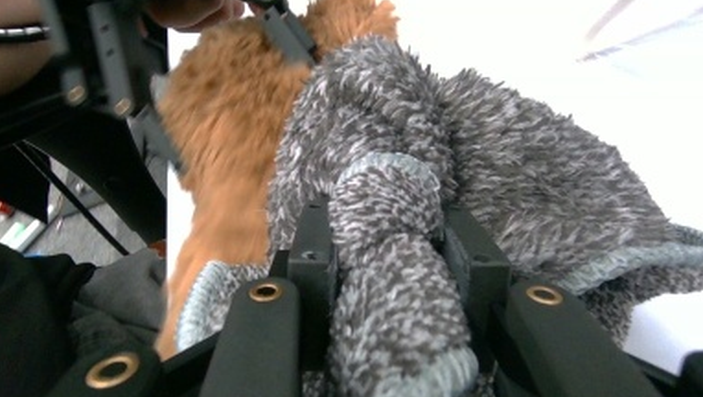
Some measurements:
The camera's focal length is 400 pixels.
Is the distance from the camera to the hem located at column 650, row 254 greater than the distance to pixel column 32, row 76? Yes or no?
no
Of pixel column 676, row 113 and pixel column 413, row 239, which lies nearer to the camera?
pixel column 413, row 239
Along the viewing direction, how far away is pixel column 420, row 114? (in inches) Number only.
4.0
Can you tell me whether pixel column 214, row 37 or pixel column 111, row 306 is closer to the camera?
pixel column 214, row 37
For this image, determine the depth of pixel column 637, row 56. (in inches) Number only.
10.3
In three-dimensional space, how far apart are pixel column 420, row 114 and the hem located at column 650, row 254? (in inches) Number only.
2.4
